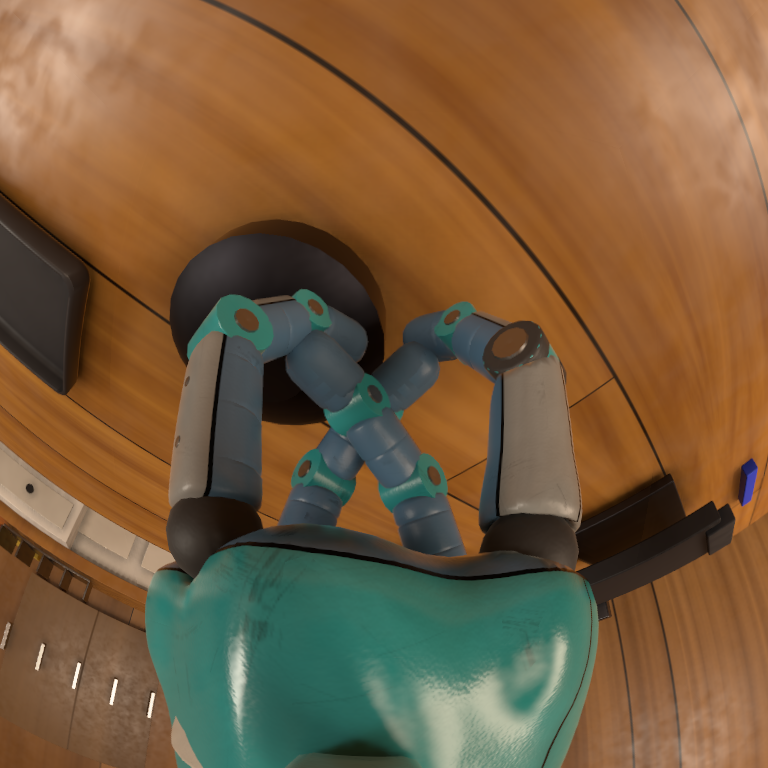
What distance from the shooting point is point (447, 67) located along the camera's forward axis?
83 mm

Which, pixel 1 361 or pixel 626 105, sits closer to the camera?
pixel 626 105

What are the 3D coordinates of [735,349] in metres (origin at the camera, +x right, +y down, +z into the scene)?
(0.230, -0.023, 0.144)

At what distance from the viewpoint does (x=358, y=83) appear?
0.09 metres

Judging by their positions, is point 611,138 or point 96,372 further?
point 96,372

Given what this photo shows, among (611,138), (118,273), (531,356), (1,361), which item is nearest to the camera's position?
(531,356)

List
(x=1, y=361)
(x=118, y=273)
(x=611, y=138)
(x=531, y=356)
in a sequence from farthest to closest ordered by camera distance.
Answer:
(x=1, y=361)
(x=118, y=273)
(x=611, y=138)
(x=531, y=356)

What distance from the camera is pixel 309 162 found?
108 millimetres

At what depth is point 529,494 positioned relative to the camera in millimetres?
46

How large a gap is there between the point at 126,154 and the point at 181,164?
31 mm

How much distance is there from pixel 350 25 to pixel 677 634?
1.27 m

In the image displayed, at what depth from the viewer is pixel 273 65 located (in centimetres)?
8.2

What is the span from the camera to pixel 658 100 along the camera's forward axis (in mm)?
74

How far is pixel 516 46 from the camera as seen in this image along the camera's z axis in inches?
2.90

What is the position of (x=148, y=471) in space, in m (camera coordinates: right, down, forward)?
(-0.209, 0.078, 0.254)

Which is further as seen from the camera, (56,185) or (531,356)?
(56,185)

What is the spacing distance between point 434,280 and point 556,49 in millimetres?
109

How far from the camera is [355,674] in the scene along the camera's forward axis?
23 millimetres

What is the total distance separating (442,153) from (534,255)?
0.182ft

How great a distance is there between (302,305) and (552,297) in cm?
11.0

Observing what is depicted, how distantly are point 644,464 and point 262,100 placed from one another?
0.33 m

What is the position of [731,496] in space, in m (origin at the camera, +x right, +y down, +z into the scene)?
(0.461, 0.149, 0.279)

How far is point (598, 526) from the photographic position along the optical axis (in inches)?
10.11
